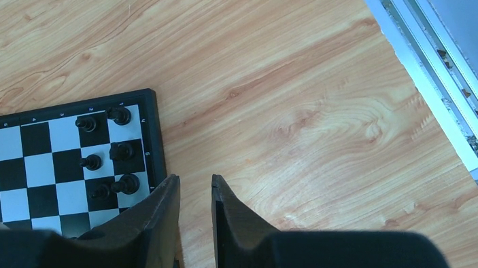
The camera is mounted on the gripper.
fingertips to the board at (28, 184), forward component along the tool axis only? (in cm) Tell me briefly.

About 7.7 cm.

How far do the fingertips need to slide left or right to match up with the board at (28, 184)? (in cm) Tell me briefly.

Close to 17.5 cm left.

